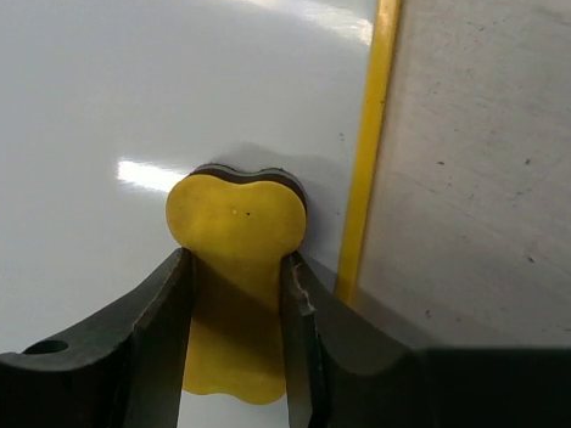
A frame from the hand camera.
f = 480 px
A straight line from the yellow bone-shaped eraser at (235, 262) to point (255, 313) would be 17 mm long.
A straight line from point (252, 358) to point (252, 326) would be 11 mm long.
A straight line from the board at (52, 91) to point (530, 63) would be 149 mm long.
